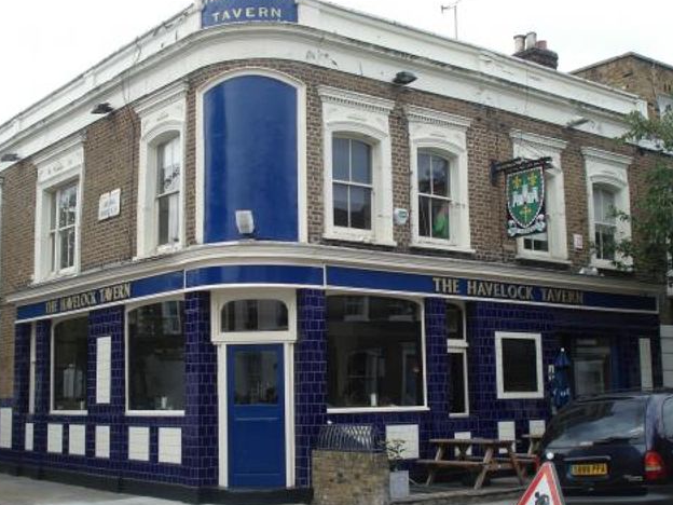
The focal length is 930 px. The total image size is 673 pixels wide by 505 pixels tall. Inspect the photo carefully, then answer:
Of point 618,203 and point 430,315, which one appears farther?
point 618,203

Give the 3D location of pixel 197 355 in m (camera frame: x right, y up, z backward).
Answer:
(-2.14, -1.59, -14.33)

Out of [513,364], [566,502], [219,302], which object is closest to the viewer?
[566,502]

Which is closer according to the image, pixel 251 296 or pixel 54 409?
pixel 251 296

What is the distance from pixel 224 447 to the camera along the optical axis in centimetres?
1414

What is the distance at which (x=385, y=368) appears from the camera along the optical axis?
15826 millimetres

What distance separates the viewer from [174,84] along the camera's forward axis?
51.6ft

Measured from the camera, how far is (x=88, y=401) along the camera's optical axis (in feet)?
57.1

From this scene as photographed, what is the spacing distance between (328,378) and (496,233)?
15.6ft

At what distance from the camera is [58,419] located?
728 inches

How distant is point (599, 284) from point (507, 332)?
2885mm

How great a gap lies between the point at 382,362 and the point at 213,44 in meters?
5.95

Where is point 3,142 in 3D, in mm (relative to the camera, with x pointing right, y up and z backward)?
(-7798, 2566, -21668)

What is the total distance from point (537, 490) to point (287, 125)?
7684 millimetres

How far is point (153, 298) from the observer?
1579 centimetres

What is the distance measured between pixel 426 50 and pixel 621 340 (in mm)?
7588

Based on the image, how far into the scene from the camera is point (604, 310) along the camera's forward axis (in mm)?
19369

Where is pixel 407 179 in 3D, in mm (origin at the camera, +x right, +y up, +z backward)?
(1243, 1282, -16465)

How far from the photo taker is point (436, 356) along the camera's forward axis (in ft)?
53.2

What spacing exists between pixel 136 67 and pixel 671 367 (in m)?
13.1

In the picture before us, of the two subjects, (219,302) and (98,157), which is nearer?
(219,302)

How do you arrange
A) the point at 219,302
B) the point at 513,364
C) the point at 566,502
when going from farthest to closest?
1. the point at 513,364
2. the point at 219,302
3. the point at 566,502

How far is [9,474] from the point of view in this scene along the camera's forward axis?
19896 millimetres
